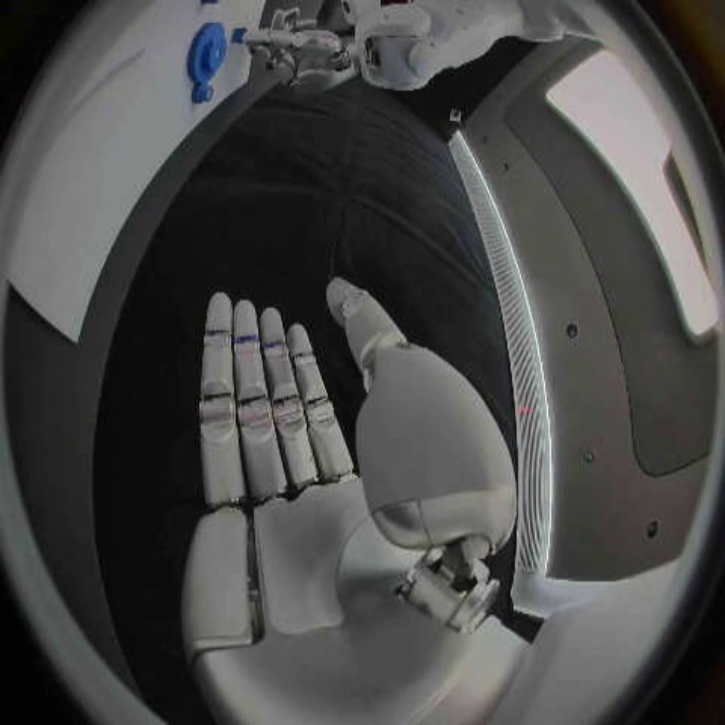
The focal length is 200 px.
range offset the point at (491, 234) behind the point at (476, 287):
25 centimeters.
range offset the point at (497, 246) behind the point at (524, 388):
27 centimeters.
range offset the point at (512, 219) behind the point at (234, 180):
69 centimeters.
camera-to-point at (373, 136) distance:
108 centimeters.
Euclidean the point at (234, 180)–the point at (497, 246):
174 centimeters.
